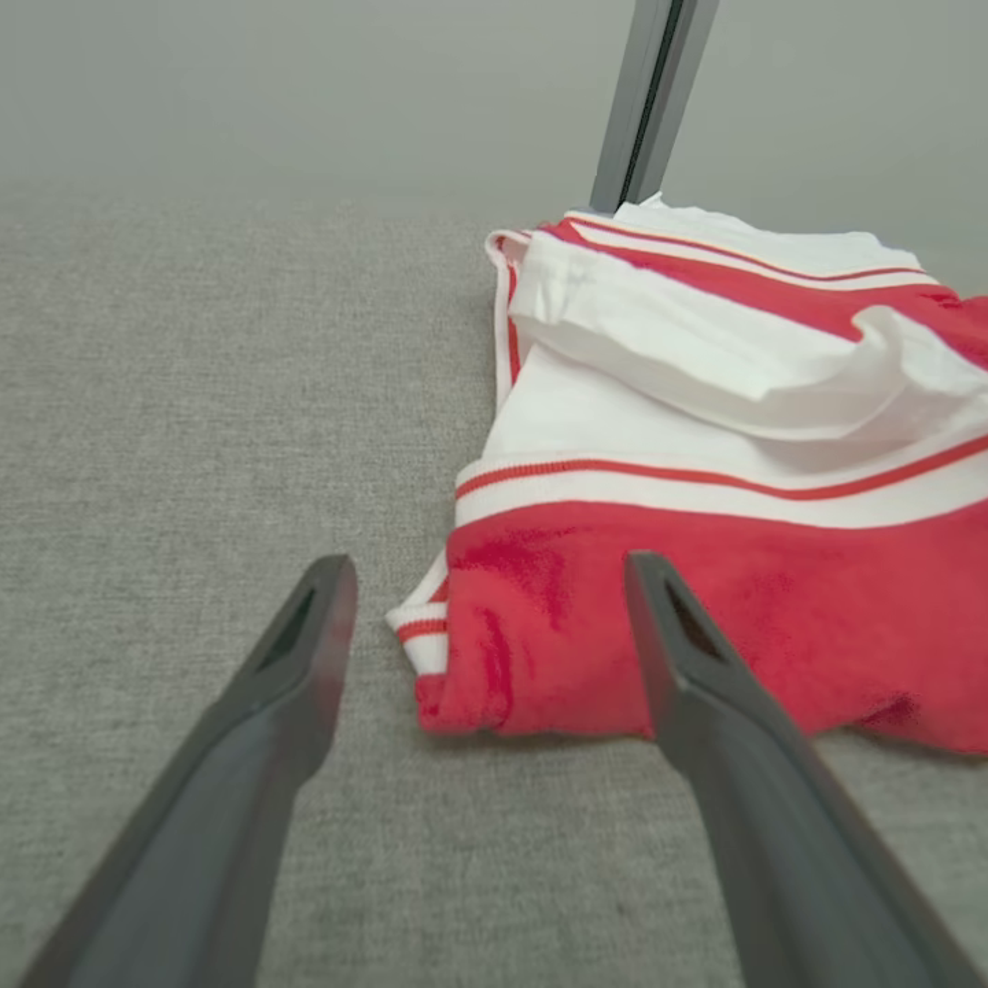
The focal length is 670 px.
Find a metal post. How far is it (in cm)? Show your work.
Location: (652, 114)
Edge pixels: (614, 94), (682, 113)
Size in the image = sqrt((682 - 614)^2 + (113 - 94)^2) = 71 px
True size ≈ 6.3 cm
Distance from the camera = focal length * true size / size in the image = 670 * 6.3 / 71 = 59.5 cm
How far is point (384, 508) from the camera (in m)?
0.161
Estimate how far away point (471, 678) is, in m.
0.117
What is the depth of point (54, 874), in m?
0.103
